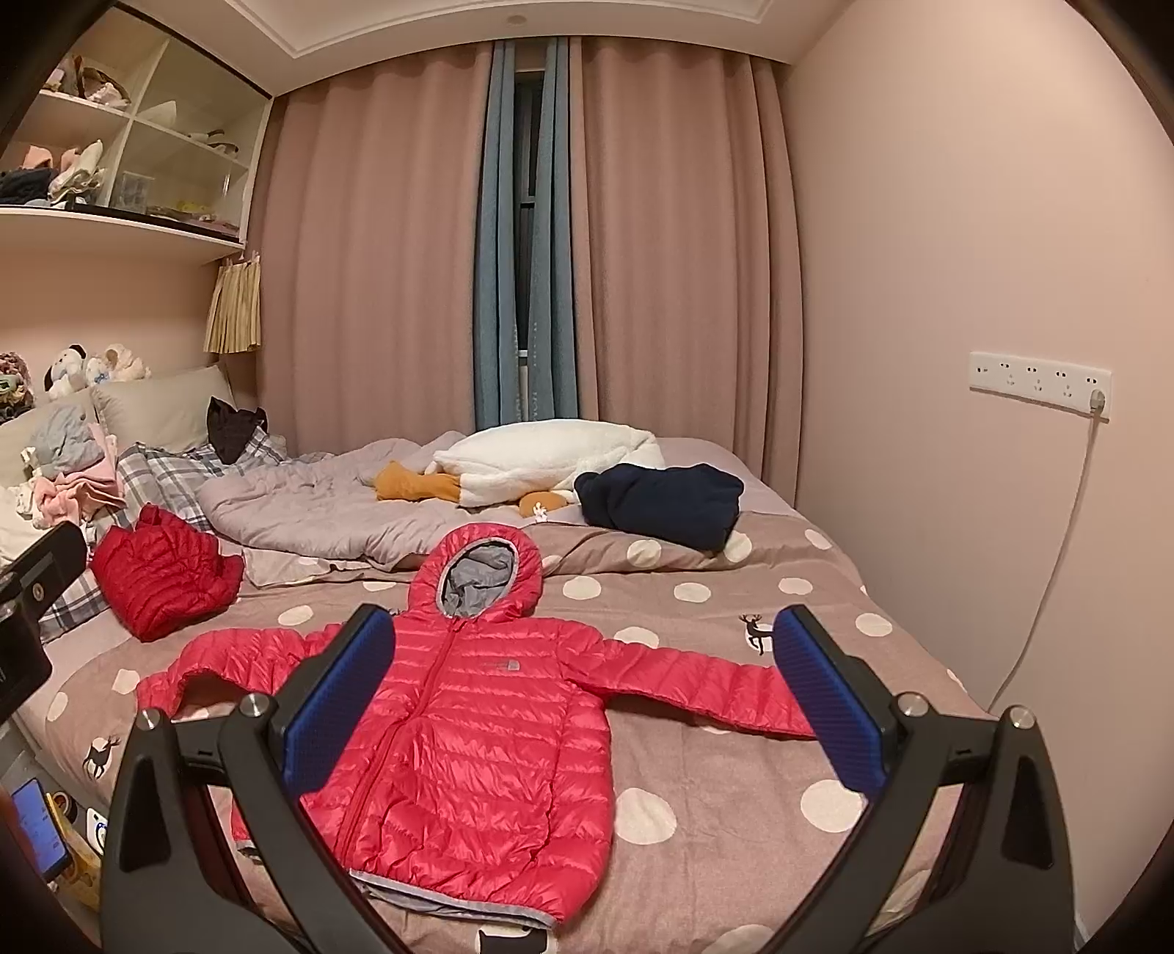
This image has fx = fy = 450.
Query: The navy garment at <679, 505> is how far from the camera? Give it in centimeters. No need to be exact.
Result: 88 cm
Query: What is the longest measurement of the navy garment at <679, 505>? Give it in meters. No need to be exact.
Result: 0.33 m
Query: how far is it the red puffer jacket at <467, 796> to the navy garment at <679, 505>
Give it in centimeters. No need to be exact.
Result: 66 cm
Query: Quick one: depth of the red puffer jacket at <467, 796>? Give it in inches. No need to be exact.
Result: 13 in
